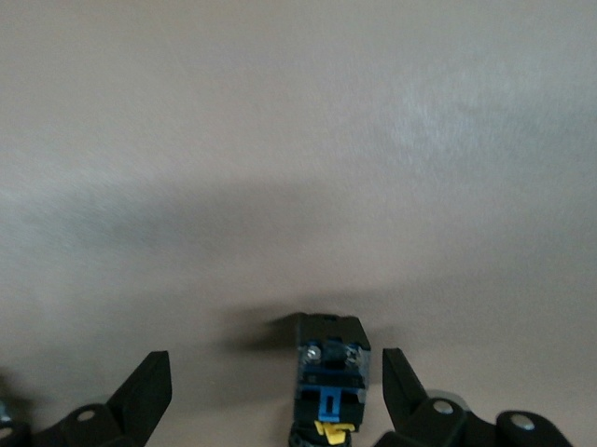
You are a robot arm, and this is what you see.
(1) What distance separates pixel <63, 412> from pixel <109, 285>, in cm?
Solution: Roughly 7.2 centimeters
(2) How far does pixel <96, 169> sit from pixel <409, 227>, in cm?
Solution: Roughly 14.9 centimeters
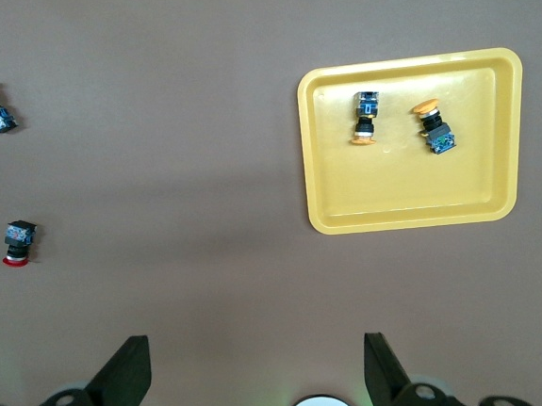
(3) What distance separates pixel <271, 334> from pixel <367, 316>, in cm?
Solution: Roughly 18.1 centimeters
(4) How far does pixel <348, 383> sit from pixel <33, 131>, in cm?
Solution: Roughly 73.5 centimeters
